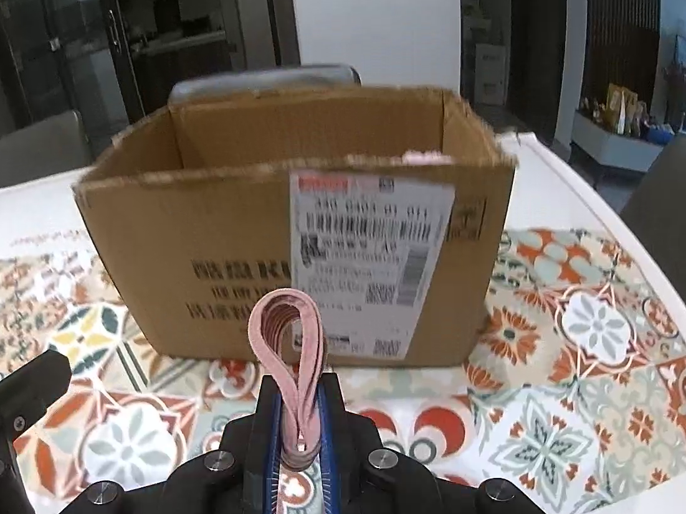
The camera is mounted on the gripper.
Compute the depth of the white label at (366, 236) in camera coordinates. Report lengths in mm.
It's roughly 179 millimeters from the lens.
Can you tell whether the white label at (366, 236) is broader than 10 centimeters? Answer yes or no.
no
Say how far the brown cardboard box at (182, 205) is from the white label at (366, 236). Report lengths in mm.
Looks like 90 millimeters.
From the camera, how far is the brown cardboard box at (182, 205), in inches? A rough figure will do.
7 inches or so.
